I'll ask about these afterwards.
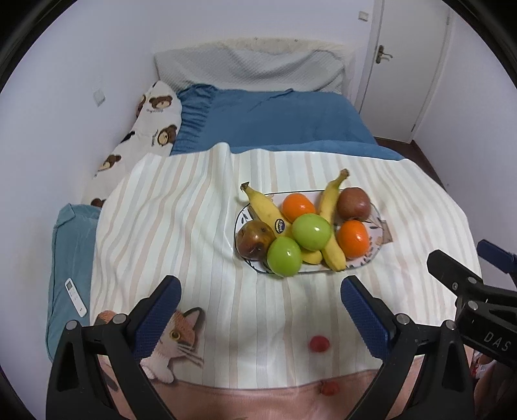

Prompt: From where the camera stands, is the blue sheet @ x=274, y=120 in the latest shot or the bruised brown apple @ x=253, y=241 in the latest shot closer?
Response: bruised brown apple

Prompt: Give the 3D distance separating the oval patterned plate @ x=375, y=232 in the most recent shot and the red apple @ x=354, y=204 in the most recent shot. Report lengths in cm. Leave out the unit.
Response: 8

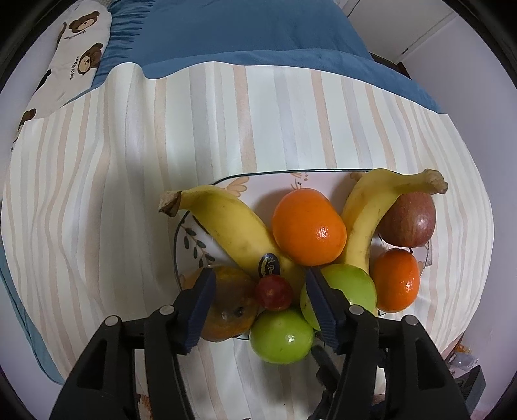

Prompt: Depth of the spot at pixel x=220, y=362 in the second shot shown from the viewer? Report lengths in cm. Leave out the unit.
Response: 16

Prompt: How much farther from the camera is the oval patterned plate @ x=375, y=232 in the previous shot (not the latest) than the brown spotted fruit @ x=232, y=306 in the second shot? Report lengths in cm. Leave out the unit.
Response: 20

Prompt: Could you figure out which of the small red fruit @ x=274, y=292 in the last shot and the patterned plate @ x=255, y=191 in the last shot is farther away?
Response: patterned plate

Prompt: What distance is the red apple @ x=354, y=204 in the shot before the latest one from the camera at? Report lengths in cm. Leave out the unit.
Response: 31

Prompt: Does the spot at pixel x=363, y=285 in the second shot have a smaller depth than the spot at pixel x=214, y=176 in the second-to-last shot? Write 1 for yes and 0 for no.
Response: 1

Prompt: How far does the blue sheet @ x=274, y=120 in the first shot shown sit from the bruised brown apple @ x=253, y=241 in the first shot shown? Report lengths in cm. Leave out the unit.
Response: 101

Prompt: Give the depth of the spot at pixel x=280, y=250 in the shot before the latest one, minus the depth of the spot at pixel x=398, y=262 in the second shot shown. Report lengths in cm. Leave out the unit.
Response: 15

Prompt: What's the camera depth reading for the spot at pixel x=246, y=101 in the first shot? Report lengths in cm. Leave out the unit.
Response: 121

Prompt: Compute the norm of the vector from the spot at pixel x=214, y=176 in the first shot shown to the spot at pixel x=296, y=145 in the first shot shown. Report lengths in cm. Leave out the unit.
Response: 21

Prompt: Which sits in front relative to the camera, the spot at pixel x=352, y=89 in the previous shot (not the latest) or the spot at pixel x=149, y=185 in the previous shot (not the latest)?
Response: spot at pixel x=149, y=185 in the previous shot (not the latest)

